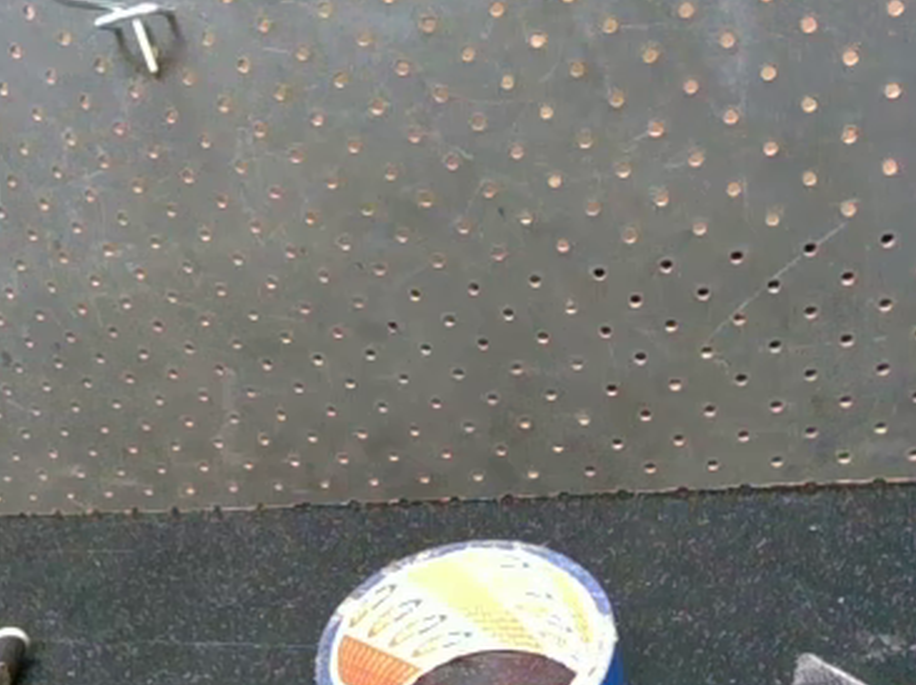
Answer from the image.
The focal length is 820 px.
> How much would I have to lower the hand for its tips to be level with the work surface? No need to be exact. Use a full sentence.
The fingertips are 16 centimetres off the work surface.
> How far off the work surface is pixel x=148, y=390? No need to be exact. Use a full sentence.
Pixel x=148, y=390 is 7 centimetres above the work surface.
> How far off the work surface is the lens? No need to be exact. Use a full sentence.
The camera is 23 centimetres above the work surface.
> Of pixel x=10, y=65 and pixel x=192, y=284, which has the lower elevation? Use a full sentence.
Of pixel x=10, y=65 and pixel x=192, y=284, pixel x=192, y=284 is lower.
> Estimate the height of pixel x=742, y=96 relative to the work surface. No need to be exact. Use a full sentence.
Relative to the work surface, the height of pixel x=742, y=96 is 16 centimetres.
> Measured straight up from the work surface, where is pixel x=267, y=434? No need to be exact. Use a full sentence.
Relative to the work surface, the height of pixel x=267, y=434 is 4 centimetres.
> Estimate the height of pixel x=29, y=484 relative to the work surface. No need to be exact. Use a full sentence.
Pixel x=29, y=484 is 2 centimetres above the work surface.
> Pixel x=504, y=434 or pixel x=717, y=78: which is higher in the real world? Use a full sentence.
The one that's higher is pixel x=717, y=78.
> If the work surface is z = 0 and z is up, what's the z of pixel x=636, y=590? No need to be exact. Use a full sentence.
Pixel x=636, y=590 is 0 centimetres above the work surface.
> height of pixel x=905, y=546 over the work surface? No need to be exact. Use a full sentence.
Pixel x=905, y=546 is 0 centimetres above the work surface.
